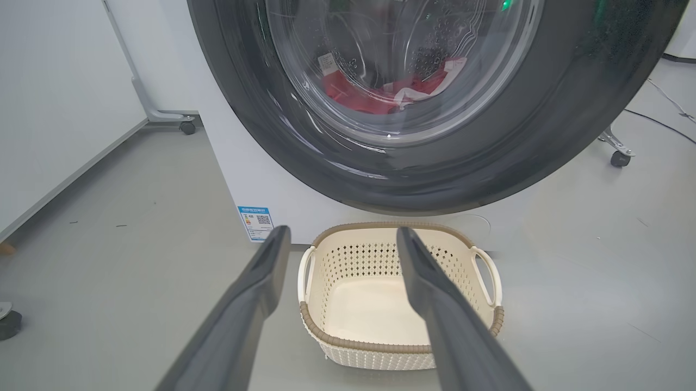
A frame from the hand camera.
Question: How far off is the red clothes near (358, 100) from whoever took this picture?
Answer: About 418 mm.

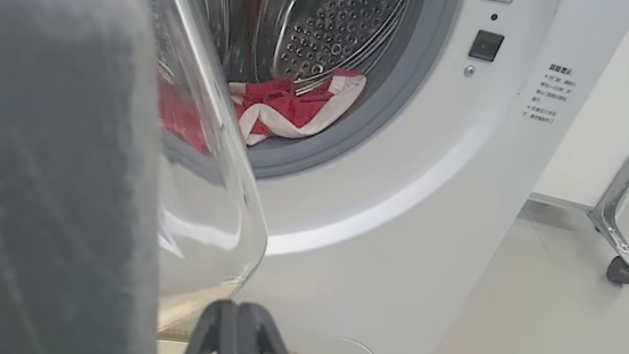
Question: How far off is pixel (524, 286) from whoever took this picture?
Answer: About 1051 mm.

